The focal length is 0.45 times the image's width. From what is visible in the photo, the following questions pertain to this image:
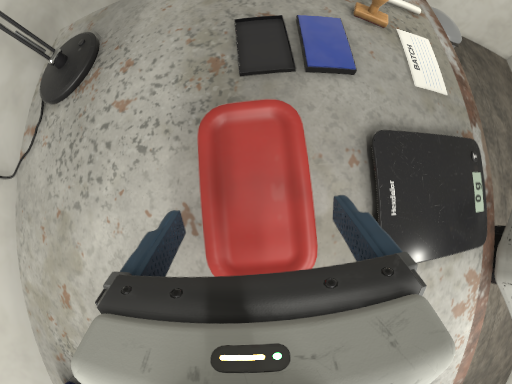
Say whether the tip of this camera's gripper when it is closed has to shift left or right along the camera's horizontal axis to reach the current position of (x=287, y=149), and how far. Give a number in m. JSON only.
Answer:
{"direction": "right", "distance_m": 0.027}

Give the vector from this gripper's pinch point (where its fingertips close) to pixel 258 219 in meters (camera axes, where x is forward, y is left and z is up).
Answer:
(0.032, -0.001, -0.007)

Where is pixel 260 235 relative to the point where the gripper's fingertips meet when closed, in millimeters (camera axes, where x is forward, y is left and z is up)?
(30, -3, -20)

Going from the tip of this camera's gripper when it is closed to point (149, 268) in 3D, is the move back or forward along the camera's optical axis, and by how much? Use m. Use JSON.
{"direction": "back", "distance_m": 0.059}

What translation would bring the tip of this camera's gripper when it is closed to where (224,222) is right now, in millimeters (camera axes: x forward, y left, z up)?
(33, 28, -9)

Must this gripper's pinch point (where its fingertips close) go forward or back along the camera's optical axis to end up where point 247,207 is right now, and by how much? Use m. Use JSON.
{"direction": "forward", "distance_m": 0.033}

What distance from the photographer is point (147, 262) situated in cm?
10.5

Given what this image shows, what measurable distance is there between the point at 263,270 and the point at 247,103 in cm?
15.1

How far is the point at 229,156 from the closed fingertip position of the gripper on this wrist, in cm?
6.7

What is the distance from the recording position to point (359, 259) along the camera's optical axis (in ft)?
0.37

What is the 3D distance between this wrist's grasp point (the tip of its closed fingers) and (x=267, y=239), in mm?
39

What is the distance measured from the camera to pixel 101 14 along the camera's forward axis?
12.54 inches

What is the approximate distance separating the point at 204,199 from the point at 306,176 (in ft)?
0.30

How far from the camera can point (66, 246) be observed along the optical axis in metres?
0.27

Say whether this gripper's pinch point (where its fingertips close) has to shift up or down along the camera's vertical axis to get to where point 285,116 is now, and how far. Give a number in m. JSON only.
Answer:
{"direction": "up", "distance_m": 0.086}

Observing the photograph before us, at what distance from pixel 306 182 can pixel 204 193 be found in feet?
0.29

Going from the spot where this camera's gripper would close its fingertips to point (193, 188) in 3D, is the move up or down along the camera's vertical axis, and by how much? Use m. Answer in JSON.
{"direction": "up", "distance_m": 0.021}

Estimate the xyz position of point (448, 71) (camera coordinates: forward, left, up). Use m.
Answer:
(0.269, -0.350, 0.219)

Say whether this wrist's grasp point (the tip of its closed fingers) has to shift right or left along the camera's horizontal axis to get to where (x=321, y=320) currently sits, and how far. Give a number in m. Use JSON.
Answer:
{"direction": "right", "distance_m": 0.017}

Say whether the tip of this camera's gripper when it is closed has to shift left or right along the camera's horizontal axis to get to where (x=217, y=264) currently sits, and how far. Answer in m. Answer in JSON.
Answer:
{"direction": "left", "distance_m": 0.034}
